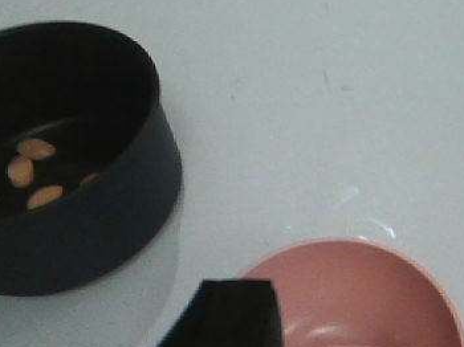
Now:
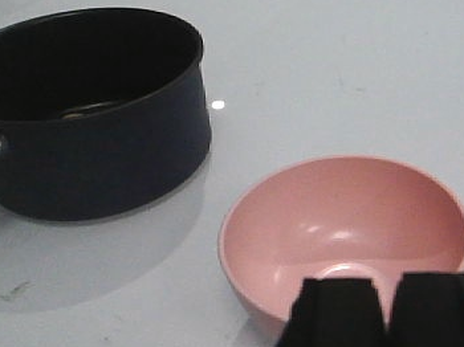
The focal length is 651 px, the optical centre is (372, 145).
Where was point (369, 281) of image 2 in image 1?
on the gripper
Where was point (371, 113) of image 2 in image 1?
[359, 121]
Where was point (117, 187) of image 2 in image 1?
[80, 264]
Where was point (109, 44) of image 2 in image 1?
[55, 66]
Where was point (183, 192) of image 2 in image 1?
[156, 247]
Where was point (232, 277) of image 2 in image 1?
out of view
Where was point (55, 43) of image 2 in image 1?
out of view
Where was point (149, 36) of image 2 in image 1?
[99, 56]
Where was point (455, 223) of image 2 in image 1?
[451, 331]
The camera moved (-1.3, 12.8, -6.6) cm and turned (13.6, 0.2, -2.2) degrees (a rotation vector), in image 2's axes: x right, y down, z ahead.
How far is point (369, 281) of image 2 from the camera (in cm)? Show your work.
In image 1: it moves with the camera, so can't triangulate
Estimated depth ≈ 11.1 cm
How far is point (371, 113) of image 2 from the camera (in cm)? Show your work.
In image 1: (359, 121)
Lens distortion: small
Without the rotation = (359, 121) rotated by (-13.6, -0.2, 2.2) degrees = (354, 277)
Parallax in y = 277 − 113 = 164 px
Pixels from centre = 277 − 145 = 132 px
Depth = (focal length × move down − pixels from centre × move ahead) / parallax = (651 × 12.8 − 132 × (-6.6)) / 164 = (8332.8 − (-871.2)) / 164 = 9204 / 164 = 56.1 cm
